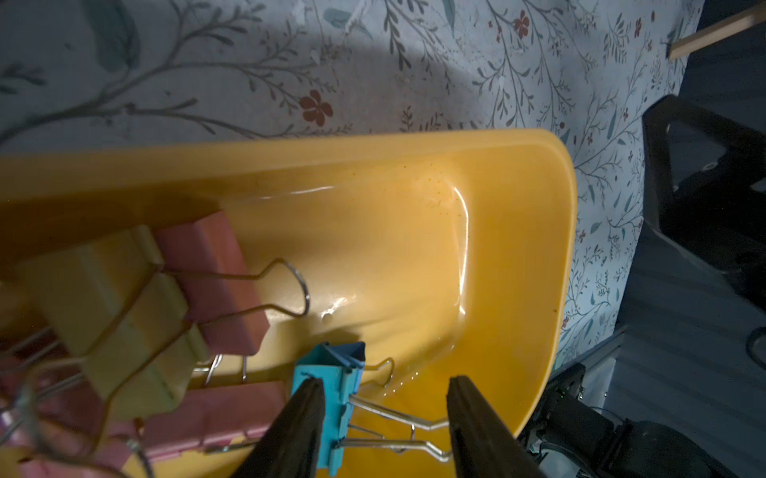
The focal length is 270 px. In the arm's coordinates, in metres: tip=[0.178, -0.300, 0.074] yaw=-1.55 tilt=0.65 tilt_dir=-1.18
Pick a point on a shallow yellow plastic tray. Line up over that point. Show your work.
Shallow yellow plastic tray: pixel (424, 228)
Where the gripper would land: (319, 318)
Offset right in the image ≈ 0.070 m
Offset up in the image ≈ 0.038 m
Image right, in the arm's axes = (cos(yaw), sin(yaw)) = (cos(-1.55), sin(-1.55)) = (0.021, -1.000)
Image up, in the arm's axes = (-sin(yaw), cos(yaw)) = (1.000, 0.021)
Move = offset right * image right + offset up * image up = 0.070 * (0.021, -1.000) + 0.038 * (1.000, 0.021) = (0.039, -0.069) m
Target = tip + move = (0.178, -0.300) + (0.039, -0.069) = (0.217, -0.369) m
Length of the move = sqrt(0.039^2 + (-0.069)^2) = 0.079 m
Lined up already (within 0.02 m)? 0.079 >= 0.02, so no
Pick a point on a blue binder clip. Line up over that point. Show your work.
Blue binder clip: pixel (333, 364)
Where the gripper would land: (319, 318)
Offset right in the image ≈ -0.002 m
Offset up in the image ≈ -0.012 m
Image right, in the arm's axes = (cos(yaw), sin(yaw)) = (cos(-1.55), sin(-1.55)) = (0.021, -1.000)
Image up, in the arm's axes = (-sin(yaw), cos(yaw)) = (1.000, 0.021)
Move = offset right * image right + offset up * image up = -0.002 * (0.021, -1.000) + (-0.012) * (1.000, 0.021) = (-0.012, 0.002) m
Target = tip + move = (0.178, -0.300) + (-0.012, 0.002) = (0.166, -0.298) m
Length of the move = sqrt((-0.012)^2 + 0.002^2) = 0.012 m
Lined up already (within 0.02 m)? 0.012 < 0.02, so yes
